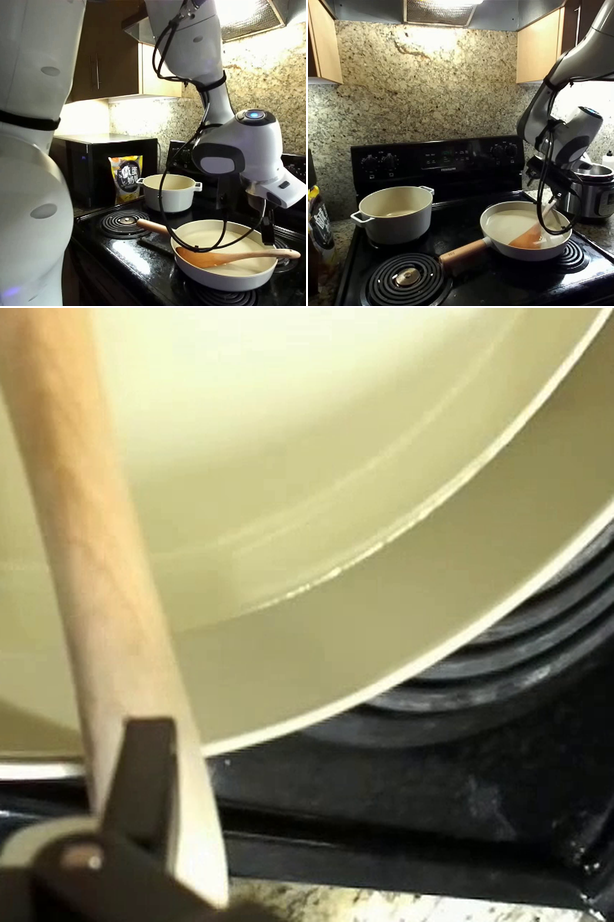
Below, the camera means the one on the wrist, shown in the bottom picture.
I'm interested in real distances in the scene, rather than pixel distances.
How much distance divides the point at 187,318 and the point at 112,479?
0.07 meters

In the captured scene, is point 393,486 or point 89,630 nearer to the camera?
point 89,630

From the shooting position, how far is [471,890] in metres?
0.39

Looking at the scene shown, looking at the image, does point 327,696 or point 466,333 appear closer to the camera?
point 327,696

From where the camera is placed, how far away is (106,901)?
105 mm

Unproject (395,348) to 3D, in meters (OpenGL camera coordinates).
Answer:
(0.020, 0.061, -0.245)

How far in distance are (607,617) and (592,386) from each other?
11.4 cm

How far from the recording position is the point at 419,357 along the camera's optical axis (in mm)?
247

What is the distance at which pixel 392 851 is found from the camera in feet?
1.17

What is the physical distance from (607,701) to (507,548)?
0.17m

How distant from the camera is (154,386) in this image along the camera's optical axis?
22.4 cm

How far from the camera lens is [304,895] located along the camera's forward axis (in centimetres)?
43.8

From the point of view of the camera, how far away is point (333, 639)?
23.3cm

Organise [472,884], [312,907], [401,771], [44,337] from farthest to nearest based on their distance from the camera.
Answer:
1. [312,907]
2. [472,884]
3. [401,771]
4. [44,337]

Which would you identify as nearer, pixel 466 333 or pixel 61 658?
pixel 61 658

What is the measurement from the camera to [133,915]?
0.10m

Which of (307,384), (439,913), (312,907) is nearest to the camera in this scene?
(307,384)

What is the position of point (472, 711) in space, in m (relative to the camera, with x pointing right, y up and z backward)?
(0.054, -0.032, -0.345)

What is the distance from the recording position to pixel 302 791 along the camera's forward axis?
0.33 metres

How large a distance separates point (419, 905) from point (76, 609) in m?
0.35

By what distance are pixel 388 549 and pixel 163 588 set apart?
0.179ft

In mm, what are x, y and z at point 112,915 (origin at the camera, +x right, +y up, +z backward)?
(-19, -30, -102)

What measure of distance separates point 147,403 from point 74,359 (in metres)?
0.06
